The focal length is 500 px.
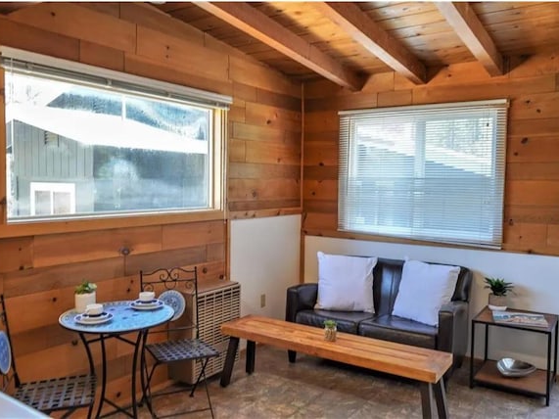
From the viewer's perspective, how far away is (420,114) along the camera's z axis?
4.23 meters

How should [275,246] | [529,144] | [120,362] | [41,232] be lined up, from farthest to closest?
[275,246] > [529,144] > [120,362] > [41,232]

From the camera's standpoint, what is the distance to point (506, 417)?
123 inches

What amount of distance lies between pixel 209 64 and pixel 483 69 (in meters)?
2.14

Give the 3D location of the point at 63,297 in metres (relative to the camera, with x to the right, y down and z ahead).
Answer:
(-1.25, 0.50, 2.84)

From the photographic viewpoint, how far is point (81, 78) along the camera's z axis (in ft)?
9.42

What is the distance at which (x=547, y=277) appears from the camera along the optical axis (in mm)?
3775

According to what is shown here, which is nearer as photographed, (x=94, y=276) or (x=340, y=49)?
(x=94, y=276)

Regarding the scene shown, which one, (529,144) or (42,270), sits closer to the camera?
(42,270)

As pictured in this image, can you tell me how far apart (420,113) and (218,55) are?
1.75 metres

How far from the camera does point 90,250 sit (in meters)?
2.97

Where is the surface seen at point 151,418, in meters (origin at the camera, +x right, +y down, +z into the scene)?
(-0.78, 1.27, 3.01)

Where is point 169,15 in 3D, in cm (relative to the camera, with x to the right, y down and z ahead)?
(-75, -133, 339)

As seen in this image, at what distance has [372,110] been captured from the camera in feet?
14.6

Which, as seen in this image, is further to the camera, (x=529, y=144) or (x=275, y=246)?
(x=275, y=246)

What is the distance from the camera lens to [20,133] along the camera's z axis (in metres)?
2.67

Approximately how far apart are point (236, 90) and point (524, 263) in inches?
103

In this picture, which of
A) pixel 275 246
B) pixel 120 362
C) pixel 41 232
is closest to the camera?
pixel 41 232

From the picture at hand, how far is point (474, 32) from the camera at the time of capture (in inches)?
122

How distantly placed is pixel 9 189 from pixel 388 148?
3.03m

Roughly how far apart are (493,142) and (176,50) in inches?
98.6

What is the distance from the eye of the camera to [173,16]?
342cm

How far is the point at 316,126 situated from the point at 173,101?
1724mm
